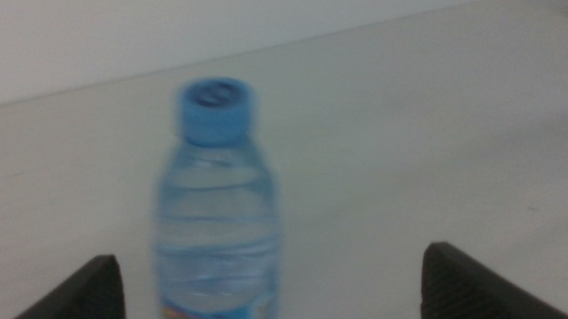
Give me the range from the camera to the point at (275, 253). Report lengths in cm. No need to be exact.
The point at (275, 253) sits about 34 cm away.
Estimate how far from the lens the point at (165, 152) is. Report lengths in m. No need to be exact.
0.43 m.
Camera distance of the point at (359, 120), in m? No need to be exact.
0.48 m.
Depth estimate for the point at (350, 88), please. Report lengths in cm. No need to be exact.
I'd estimate 53 cm.
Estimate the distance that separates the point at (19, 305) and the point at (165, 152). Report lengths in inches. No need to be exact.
Somewhere around 7 in.
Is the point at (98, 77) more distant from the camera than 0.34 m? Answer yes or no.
yes
